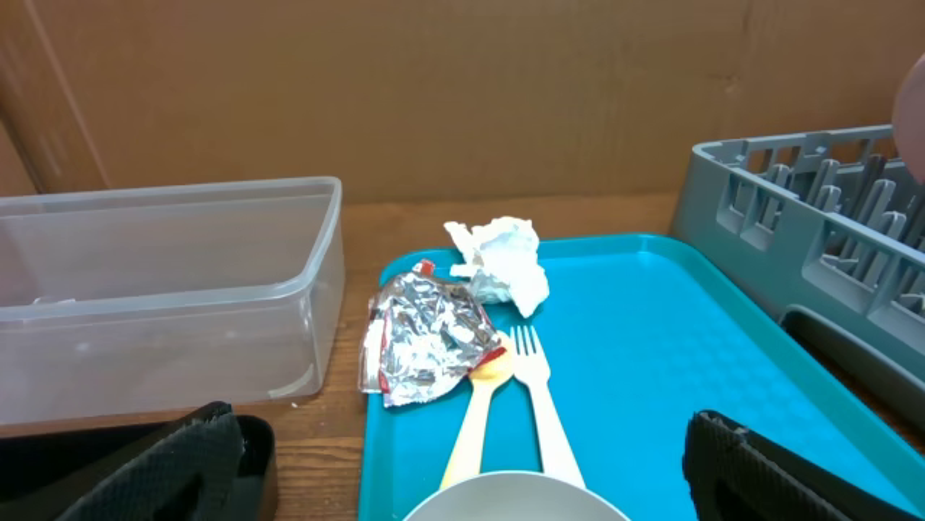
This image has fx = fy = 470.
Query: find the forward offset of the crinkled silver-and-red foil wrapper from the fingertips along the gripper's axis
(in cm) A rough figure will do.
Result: 19
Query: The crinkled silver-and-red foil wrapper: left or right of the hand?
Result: left
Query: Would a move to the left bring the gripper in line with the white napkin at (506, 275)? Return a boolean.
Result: false
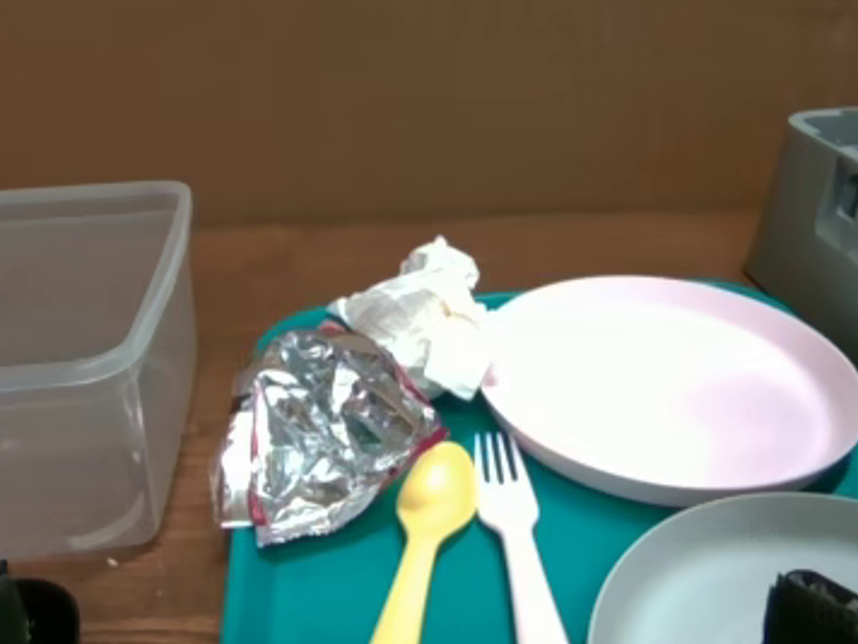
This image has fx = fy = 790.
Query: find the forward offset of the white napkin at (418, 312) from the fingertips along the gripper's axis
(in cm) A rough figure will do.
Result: 27
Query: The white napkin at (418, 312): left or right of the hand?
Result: right
